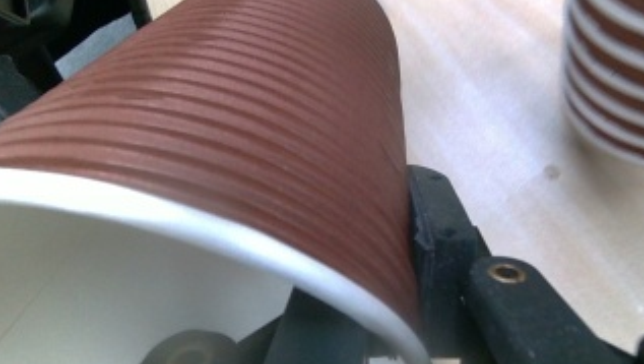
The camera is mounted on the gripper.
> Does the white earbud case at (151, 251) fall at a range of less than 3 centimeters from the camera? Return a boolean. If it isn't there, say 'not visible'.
not visible
> The cup at (234, 125) is how far from the camera? In cm, please. Roughly is fine. Reply in plain English. If it isn't there, say 'not visible'.
Approximately 7 centimeters.
